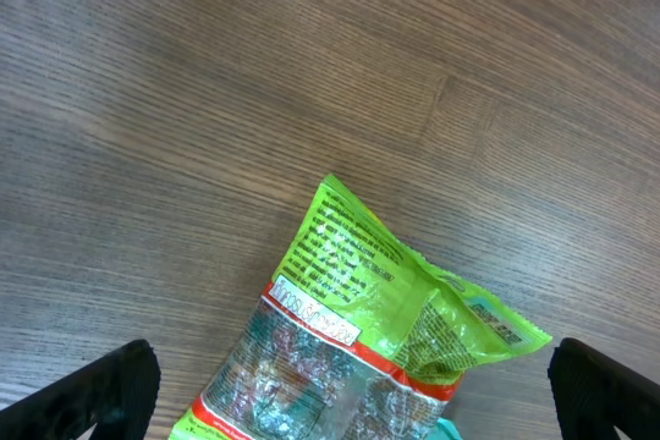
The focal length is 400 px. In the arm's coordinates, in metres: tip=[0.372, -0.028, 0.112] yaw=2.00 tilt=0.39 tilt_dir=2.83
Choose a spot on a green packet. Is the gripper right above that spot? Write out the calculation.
Green packet: at (373, 325)
Going straight down, the gripper lands at: (296, 251)
Offset right in the picture ≈ 0.033 m
Offset up in the picture ≈ -0.033 m
Picture right, in the arm's axes = (cos(yaw), sin(yaw)) = (cos(2.00), sin(2.00)) = (-0.416, 0.909)
Picture up, in the arm's axes = (-sin(yaw), cos(yaw)) = (-0.909, -0.416)
Move = offset right × picture right + offset up × picture up = 0.033 × (-0.416, 0.909) + (-0.033) × (-0.909, -0.416) = (0.016, 0.044) m
Goal = tip + move = (0.372, -0.028) + (0.016, 0.044) = (0.388, 0.016) m
Length of the move = √(0.016² + 0.044²) = 0.047 m
Lined up (within 0.02 m)? 0.047 ≥ 0.02, so no
